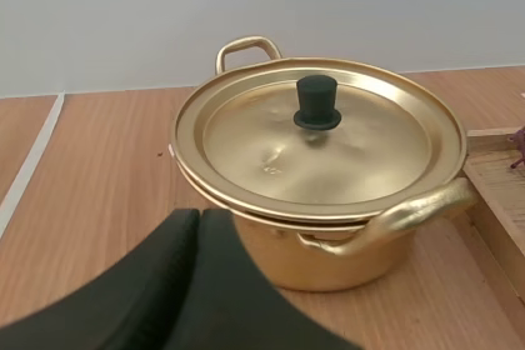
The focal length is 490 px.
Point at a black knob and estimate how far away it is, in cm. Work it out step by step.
Location: (318, 101)
Edges: (317, 75), (317, 130)
Apparent span = 130 − 75 = 55 px
True span ≈ 3.2 cm
Distance from the camera = focal length × true span / apparent span = 490 × 3.2 / 55 = 28.5 cm
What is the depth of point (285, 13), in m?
0.467
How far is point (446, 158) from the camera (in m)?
0.258
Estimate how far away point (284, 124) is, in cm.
28.7
